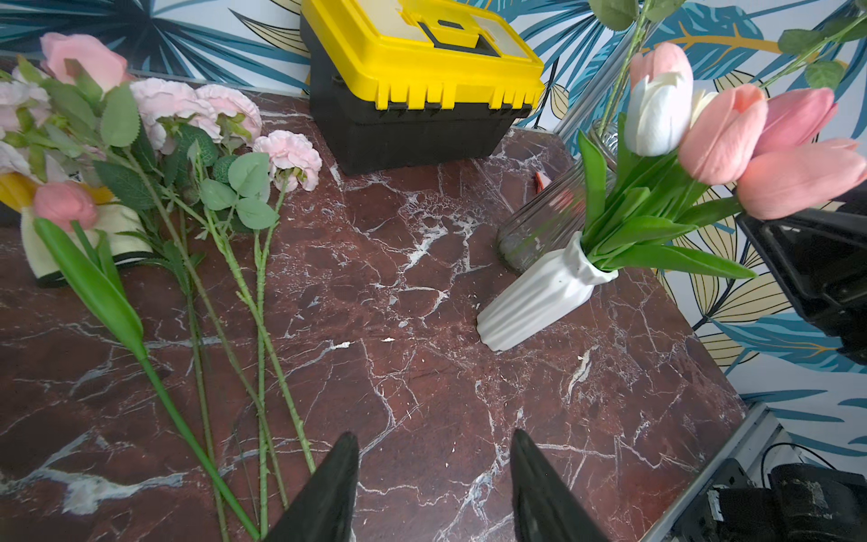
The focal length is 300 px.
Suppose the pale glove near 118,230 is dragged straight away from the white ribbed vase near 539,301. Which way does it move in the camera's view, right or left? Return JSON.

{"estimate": "left"}

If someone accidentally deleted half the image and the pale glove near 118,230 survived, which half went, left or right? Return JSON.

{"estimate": "right"}

